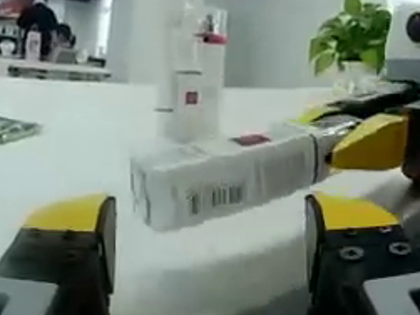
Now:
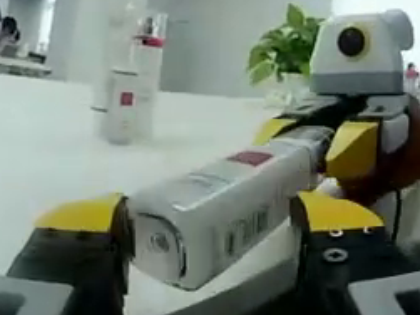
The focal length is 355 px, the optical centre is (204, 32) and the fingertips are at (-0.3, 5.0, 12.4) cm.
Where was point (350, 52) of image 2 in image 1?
[418, 38]
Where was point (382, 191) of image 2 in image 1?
out of view
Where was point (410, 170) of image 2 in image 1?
out of view
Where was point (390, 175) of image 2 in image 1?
out of view
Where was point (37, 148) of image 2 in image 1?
[104, 152]
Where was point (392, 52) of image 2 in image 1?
out of view
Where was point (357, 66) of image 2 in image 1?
out of view
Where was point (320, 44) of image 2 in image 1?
[392, 31]
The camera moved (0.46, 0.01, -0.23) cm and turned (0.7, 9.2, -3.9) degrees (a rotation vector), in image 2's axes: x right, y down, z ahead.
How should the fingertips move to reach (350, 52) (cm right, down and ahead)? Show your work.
In image 1: (418, 38)
Lens distortion: too large to triangulate
Estimated depth ≈ 24.8 cm
Right of the camera ≈ 10.9 cm
Down from the camera ≈ 1.5 cm
From the fingertips = (right, down, depth) − fingertips = (10.9, 1.5, 24.8) − (-0.3, 5.0, 12.4) = (11.2, -3.5, 12.4) cm
Between the fingers? no
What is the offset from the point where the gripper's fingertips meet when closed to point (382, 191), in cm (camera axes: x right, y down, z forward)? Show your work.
In image 1: out of view, so can't triangulate
Estimated depth ≈ 23.8 cm
Right of the camera ≈ 14.3 cm
Down from the camera ≈ 12.8 cm
From the fingertips = (right, down, depth) − fingertips = (14.3, 12.8, 23.8) − (-0.3, 5.0, 12.4) = (14.6, 7.8, 11.4) cm
Between the fingers? no
